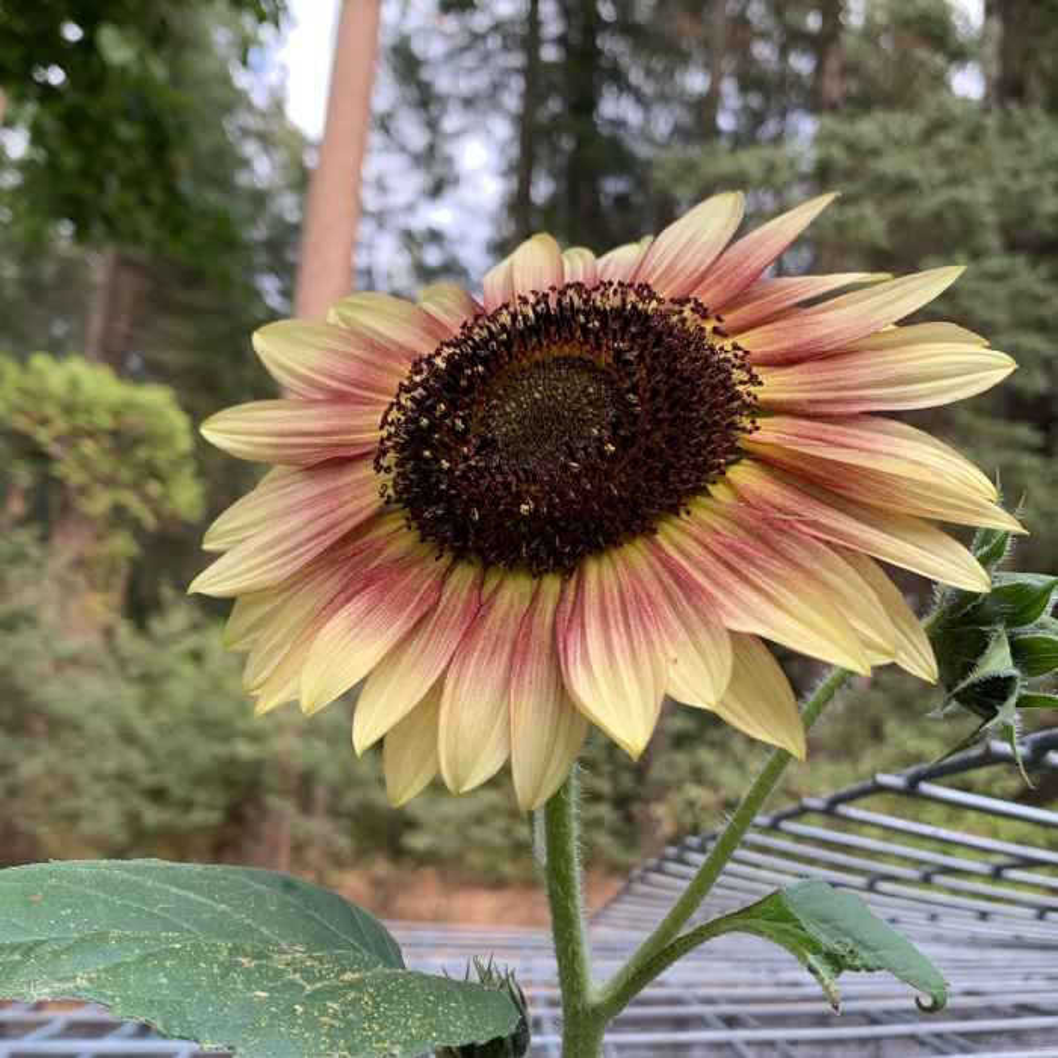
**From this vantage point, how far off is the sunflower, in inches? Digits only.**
8.2

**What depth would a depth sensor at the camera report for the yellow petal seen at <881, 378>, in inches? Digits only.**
8.0

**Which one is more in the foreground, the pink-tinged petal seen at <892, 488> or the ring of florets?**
pink-tinged petal

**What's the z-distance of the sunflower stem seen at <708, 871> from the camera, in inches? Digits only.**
7.4

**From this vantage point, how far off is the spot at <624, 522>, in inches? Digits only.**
8.1

